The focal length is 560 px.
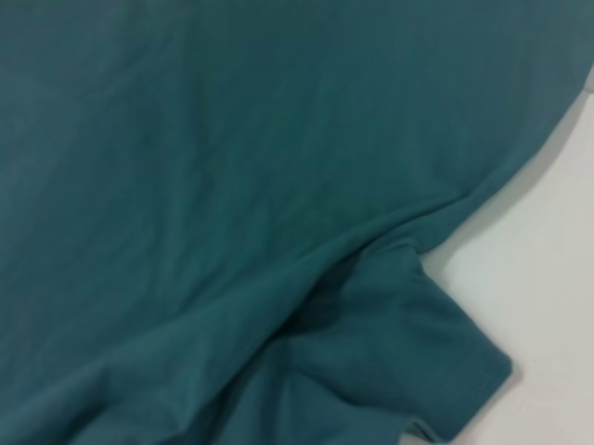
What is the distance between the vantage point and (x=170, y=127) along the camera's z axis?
0.352 m

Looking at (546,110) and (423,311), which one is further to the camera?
(546,110)

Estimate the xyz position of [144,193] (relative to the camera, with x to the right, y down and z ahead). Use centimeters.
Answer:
(-9.3, -1.8, 33.0)

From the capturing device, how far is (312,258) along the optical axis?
301mm

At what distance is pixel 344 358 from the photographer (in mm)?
281

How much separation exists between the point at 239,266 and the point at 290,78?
0.139 m

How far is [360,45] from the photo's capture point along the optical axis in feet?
1.262

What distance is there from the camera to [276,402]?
0.272 metres

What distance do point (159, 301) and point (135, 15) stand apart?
0.219m

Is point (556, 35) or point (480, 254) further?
point (556, 35)

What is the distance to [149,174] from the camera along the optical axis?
33.6cm

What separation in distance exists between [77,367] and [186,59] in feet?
0.686

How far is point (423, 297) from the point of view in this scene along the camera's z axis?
0.294m

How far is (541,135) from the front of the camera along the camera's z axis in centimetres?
34.7

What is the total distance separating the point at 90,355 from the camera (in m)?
0.284

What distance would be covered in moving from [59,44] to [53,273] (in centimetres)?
17.4

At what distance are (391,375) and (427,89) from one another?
0.189 metres

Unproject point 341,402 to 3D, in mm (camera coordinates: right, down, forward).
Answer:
(18, 86, 270)

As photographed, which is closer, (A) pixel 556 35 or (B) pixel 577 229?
(B) pixel 577 229

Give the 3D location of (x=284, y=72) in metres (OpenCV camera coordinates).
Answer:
(-0.012, -0.101, 0.374)

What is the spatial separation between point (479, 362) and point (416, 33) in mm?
228
